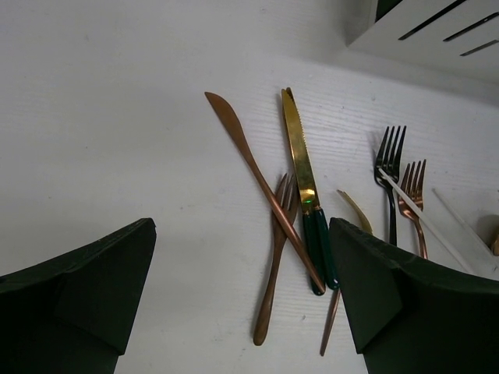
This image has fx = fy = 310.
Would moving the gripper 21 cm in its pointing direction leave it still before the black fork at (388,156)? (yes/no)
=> no
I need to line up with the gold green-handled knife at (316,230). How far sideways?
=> right 6.7 cm
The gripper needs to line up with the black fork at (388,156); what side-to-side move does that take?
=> right 14.2 cm
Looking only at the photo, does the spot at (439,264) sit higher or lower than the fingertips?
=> lower
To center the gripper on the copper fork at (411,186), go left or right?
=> right
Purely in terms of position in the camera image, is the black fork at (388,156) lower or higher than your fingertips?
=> higher
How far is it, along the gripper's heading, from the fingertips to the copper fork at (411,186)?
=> 11.3 cm
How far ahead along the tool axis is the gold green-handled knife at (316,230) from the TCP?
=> 7.1 cm
